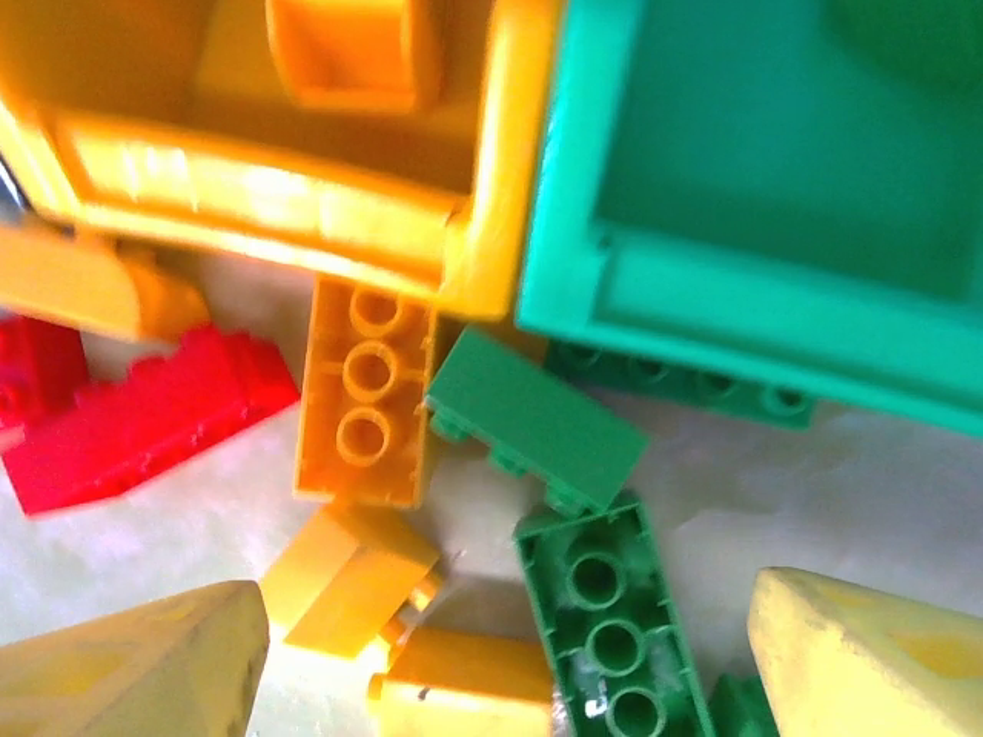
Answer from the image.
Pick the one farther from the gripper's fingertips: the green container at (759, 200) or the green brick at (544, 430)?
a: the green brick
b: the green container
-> b
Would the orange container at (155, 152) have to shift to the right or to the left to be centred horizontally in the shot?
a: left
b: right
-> b
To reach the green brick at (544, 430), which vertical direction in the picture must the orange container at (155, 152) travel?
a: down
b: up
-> a
